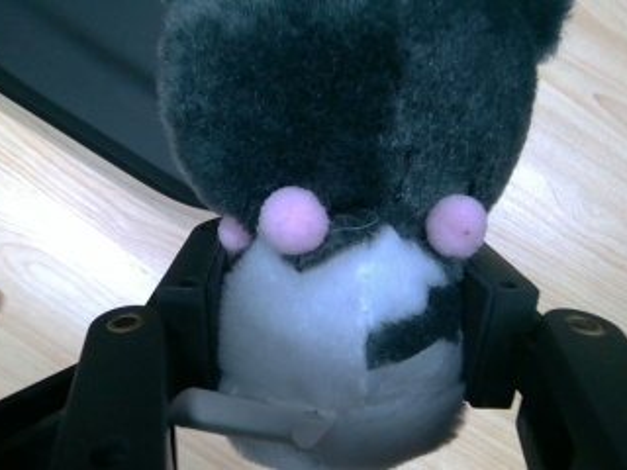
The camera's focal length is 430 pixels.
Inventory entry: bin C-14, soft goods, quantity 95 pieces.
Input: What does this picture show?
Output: A dark and white plush toy with pink pom-poms is between the black fingers of a gripper, above a light wood-grain surface.
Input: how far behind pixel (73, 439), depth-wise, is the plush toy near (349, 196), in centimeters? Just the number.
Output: 2.8
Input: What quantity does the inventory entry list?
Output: 95 pieces
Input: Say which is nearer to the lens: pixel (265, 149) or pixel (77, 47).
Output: pixel (265, 149)
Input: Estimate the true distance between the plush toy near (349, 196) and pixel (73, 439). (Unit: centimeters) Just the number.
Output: 5.4
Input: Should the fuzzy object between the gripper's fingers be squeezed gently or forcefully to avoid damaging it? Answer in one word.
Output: Gently
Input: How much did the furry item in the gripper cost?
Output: Can't tell from the photo.
